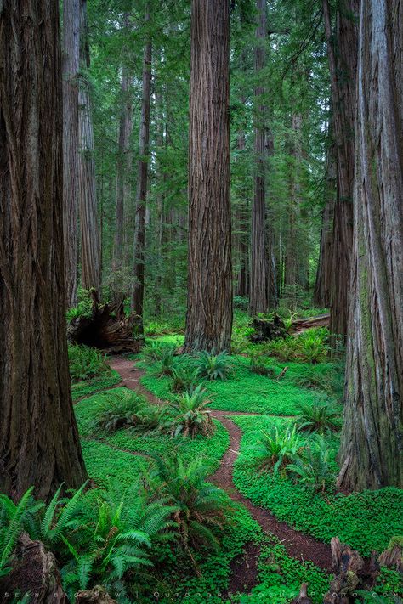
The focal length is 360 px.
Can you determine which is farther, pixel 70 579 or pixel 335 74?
pixel 335 74

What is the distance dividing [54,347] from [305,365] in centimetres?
577

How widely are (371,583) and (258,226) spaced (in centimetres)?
1348

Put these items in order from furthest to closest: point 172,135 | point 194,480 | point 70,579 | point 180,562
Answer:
1. point 172,135
2. point 194,480
3. point 180,562
4. point 70,579

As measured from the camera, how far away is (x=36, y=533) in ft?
6.66

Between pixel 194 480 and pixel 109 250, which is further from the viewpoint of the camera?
pixel 109 250

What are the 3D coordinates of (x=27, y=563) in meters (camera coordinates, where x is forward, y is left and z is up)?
(1.67, 0.81, -1.22)

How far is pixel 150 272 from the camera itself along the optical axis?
43.7ft

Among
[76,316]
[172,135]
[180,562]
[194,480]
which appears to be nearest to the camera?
[180,562]

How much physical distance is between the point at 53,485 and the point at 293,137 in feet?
61.2

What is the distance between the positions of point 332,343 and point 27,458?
242 inches

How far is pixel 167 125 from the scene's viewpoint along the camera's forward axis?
1788 cm

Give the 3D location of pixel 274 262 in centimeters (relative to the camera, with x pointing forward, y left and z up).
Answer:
(2041, -415, 223)

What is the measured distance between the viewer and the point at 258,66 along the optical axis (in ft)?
44.8

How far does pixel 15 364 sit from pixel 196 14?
26.3ft

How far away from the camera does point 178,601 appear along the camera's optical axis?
1.95m

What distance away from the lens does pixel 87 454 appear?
380cm

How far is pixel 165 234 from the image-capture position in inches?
840

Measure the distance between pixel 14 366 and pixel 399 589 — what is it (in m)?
2.57

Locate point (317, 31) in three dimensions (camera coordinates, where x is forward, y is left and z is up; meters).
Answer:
(7.08, -2.30, 5.37)

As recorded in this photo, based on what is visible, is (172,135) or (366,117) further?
(172,135)

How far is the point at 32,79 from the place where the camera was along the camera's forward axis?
2.28 metres

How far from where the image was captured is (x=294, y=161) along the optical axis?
1453 cm
